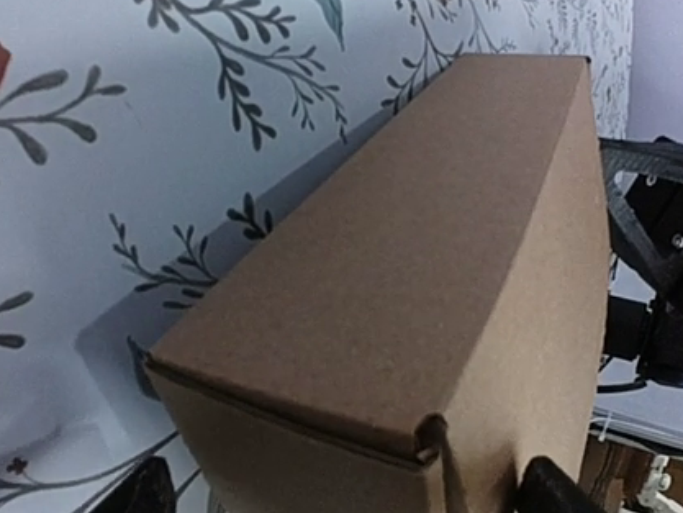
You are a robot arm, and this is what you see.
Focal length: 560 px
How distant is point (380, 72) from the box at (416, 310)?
Just about 10.4 cm.
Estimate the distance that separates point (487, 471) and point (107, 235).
Just about 8.3 cm.
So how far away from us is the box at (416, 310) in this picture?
Roughly 8.8 cm.
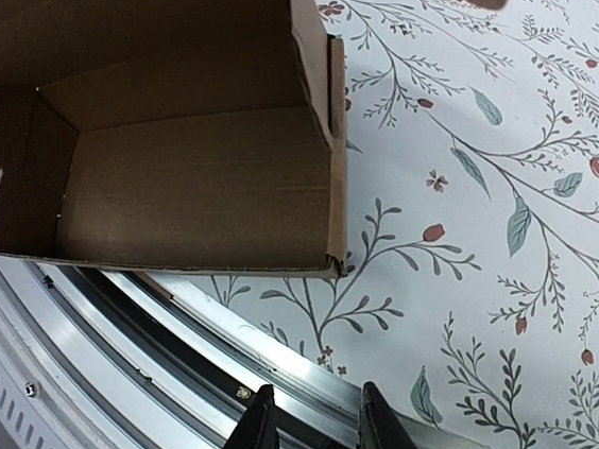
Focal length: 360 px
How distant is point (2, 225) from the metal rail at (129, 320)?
Just about 8.8 cm.
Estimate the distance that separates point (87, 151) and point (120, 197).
Just about 4.6 cm.
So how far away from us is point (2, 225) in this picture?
Roughly 15.0 cm.
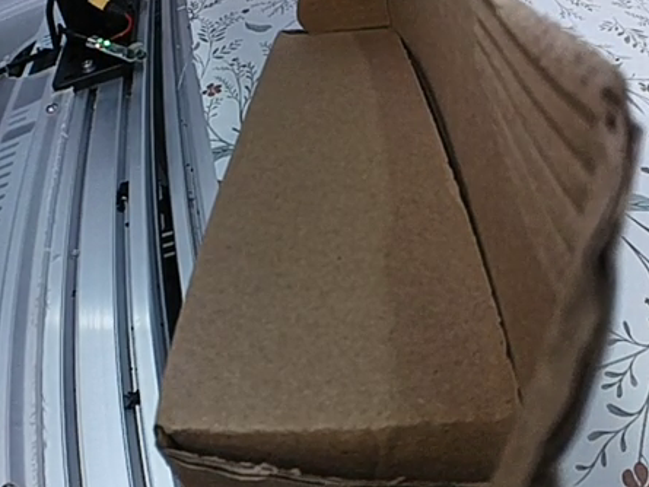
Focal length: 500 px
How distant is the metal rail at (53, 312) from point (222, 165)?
Just about 12.3 cm.
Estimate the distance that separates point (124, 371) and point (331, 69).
Just about 15.3 cm.
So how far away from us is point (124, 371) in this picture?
Roughly 20.3 cm.
